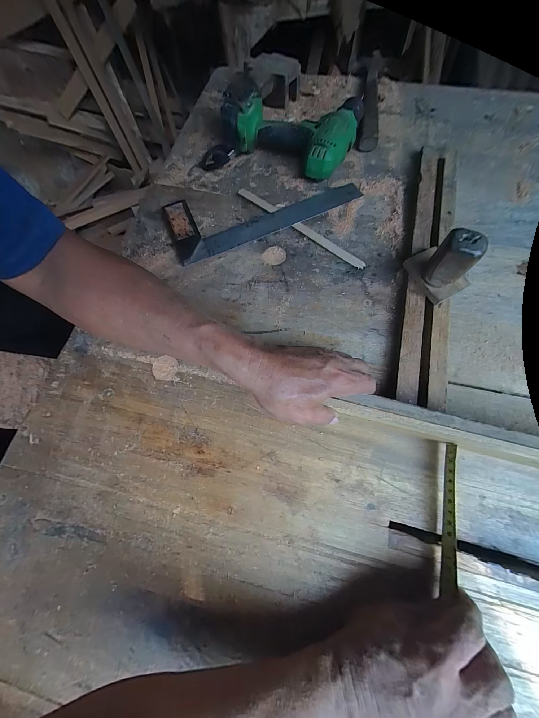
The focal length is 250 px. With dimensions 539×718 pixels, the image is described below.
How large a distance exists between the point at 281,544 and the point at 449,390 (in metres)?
0.263

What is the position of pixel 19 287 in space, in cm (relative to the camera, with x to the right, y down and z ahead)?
(-23.9, -6.8, 23.5)

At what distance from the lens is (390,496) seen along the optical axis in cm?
26.7

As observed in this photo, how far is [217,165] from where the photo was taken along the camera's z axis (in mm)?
438

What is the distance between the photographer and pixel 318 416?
9.23 inches

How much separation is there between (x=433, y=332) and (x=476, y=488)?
179mm

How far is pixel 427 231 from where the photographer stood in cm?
35.0

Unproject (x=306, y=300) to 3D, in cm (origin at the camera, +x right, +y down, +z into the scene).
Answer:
(5.3, -8.2, 34.5)

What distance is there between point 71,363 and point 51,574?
23.5cm

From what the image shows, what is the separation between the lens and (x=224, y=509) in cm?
26.9

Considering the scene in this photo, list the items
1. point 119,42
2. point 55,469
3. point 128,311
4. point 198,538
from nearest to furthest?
point 128,311 → point 198,538 → point 55,469 → point 119,42

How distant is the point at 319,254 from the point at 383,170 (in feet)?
0.668

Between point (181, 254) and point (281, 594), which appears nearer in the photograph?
point (281, 594)

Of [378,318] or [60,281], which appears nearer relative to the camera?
[60,281]

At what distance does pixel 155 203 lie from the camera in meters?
0.430

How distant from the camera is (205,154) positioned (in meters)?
0.461

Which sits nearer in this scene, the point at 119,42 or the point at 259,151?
the point at 259,151

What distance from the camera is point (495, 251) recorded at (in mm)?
362

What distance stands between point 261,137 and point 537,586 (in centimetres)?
68.4

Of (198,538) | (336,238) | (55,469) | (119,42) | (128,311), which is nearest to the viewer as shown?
(128,311)

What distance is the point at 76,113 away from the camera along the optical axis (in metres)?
1.451

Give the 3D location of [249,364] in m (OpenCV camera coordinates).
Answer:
(-0.017, 0.005, 0.211)

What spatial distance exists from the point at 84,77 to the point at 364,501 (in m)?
2.284
